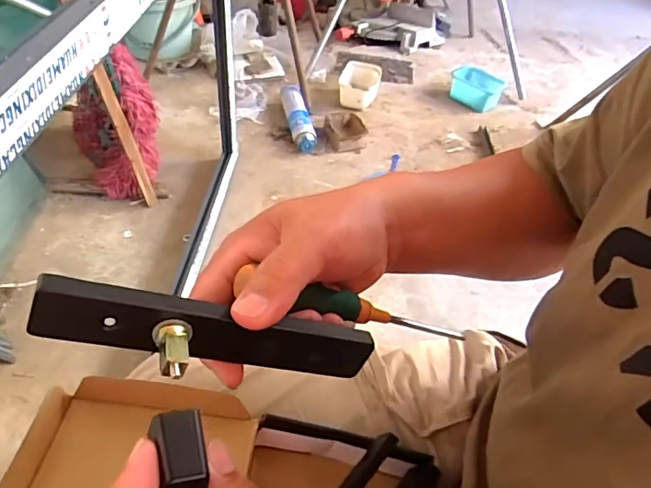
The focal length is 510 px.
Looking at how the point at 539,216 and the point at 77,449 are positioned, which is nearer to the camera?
the point at 77,449

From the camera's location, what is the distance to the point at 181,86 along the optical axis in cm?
177.2

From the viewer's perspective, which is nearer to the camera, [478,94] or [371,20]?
[478,94]

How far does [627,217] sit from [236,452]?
0.982 feet

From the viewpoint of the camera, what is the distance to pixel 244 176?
146.4 cm

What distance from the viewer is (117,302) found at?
0.23 metres

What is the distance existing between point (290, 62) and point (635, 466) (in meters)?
1.93

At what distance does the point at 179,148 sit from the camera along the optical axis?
1.55m

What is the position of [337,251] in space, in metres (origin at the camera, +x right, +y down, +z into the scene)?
(0.006, 0.004, 0.284)

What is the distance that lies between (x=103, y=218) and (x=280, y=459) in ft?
3.45

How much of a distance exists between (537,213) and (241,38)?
1.79 m

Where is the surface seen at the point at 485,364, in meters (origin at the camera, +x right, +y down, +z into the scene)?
(0.145, 0.110, 0.484)

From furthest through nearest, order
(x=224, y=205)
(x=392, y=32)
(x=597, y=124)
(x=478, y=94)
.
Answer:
(x=392, y=32), (x=478, y=94), (x=224, y=205), (x=597, y=124)

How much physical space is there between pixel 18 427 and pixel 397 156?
1234 mm

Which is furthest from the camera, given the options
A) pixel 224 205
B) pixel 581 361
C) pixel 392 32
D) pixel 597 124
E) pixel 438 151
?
pixel 392 32

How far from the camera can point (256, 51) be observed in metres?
1.88

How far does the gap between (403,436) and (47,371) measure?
2.653ft

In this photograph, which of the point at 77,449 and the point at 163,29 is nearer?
the point at 77,449

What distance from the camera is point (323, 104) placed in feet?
6.15

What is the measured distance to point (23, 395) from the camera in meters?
0.91

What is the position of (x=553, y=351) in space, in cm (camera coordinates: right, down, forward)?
(15.5, 7.4, 36.5)

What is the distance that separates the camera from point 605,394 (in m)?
0.31

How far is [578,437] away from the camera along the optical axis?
0.32 m
